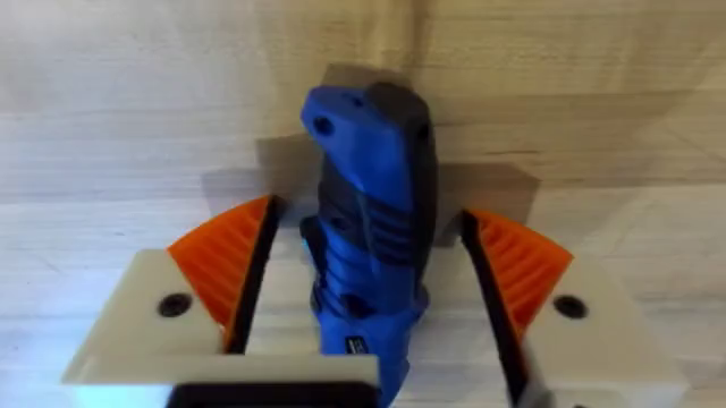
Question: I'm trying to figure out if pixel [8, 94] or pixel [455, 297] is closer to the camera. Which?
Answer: pixel [8, 94]

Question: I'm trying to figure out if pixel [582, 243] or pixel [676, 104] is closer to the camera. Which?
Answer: pixel [676, 104]

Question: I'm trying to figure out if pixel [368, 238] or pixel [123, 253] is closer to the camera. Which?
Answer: pixel [368, 238]

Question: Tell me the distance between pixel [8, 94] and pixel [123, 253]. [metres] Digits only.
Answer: 0.09

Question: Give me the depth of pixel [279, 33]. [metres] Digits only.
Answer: 0.15

